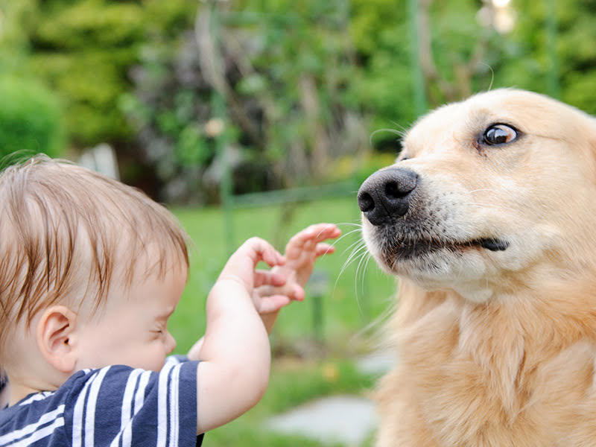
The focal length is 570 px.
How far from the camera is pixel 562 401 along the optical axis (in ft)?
4.55

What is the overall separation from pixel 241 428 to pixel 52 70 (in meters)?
18.5

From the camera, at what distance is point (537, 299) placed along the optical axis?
60.2 inches

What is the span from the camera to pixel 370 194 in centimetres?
148

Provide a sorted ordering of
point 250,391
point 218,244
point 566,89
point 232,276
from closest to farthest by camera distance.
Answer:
point 250,391 → point 232,276 → point 218,244 → point 566,89

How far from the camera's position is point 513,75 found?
342 inches

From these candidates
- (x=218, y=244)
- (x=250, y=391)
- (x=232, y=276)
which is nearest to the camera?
(x=250, y=391)

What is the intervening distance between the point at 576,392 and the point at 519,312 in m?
0.24

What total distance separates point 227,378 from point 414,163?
30.1 inches

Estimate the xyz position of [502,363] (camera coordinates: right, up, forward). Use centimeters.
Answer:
(54, -37, 150)

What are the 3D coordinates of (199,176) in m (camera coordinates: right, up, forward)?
(-2.56, 1.23, 14.85)

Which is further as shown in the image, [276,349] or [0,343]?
[276,349]

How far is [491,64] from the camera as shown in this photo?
4.32 m

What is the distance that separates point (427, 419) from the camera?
154cm

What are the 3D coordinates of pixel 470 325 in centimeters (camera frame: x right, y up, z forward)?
(48, -29, 161)

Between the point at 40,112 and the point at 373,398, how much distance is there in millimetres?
6104

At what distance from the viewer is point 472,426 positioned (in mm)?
1439

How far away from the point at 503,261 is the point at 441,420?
0.45 meters

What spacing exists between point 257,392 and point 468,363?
0.63 meters

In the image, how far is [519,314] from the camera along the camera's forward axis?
154 centimetres

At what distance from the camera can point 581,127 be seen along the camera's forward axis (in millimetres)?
1726

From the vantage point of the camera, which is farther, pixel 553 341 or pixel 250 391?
pixel 553 341

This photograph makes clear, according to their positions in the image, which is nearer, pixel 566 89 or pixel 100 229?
pixel 100 229
